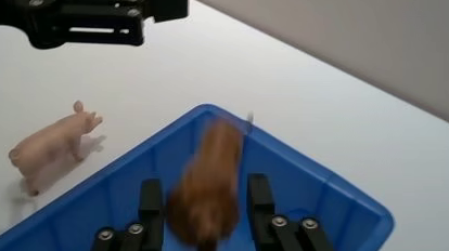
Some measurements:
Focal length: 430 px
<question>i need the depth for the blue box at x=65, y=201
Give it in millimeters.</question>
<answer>290 mm</answer>
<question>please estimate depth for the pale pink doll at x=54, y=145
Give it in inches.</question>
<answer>14.8 in</answer>
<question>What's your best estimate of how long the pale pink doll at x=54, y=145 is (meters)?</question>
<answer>0.087 m</answer>
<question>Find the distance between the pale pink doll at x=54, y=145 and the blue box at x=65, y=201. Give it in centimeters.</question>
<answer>9.6 cm</answer>
